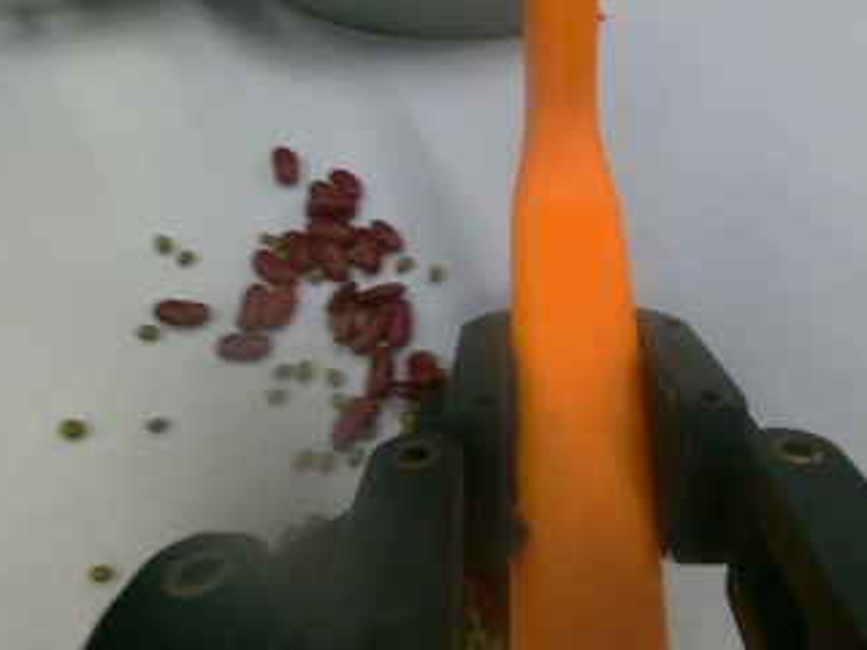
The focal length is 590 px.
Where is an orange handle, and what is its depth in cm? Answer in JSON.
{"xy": [586, 597], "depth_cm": 7.2}
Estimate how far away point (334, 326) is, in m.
0.176
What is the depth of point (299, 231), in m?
0.191
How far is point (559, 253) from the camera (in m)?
0.093
